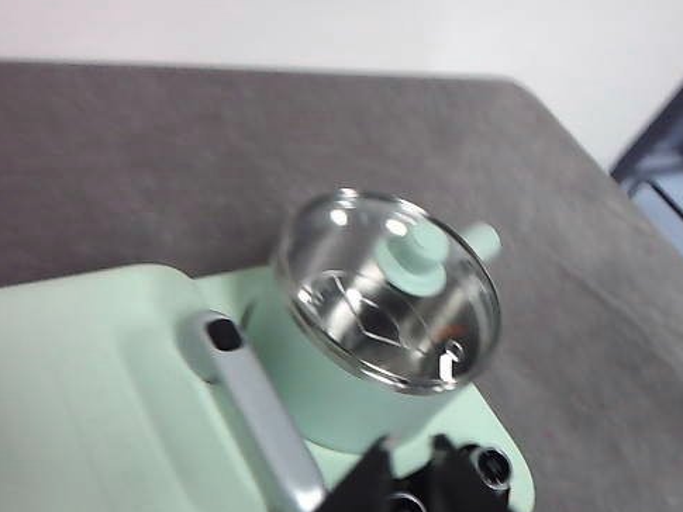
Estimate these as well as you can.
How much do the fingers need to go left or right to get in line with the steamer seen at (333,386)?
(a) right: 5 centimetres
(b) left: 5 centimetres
b

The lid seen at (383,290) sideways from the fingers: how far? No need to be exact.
Left: 2 centimetres

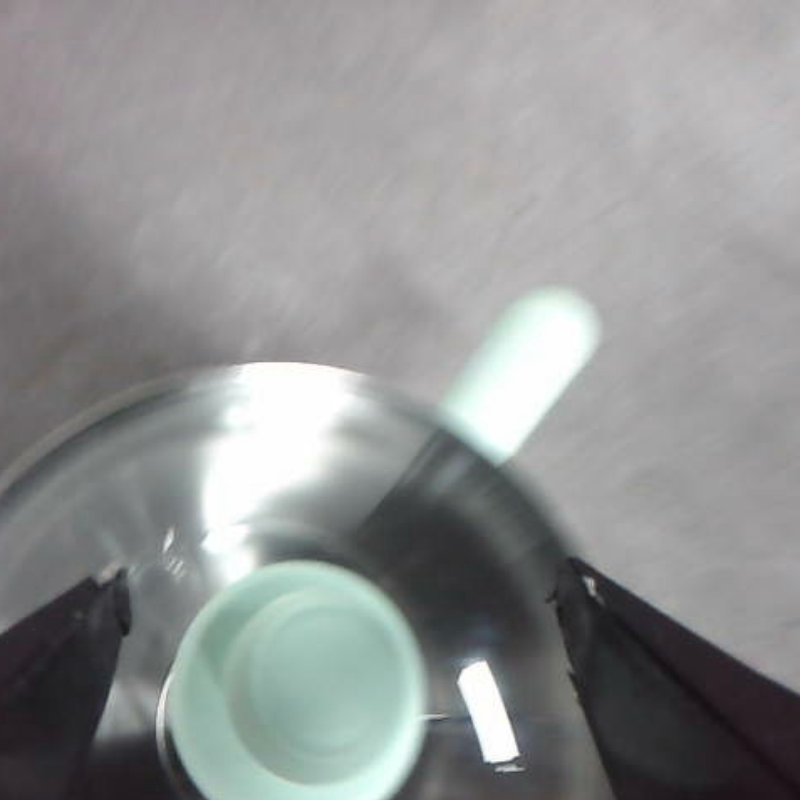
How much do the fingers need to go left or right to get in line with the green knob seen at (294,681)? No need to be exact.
Left: 1 centimetre

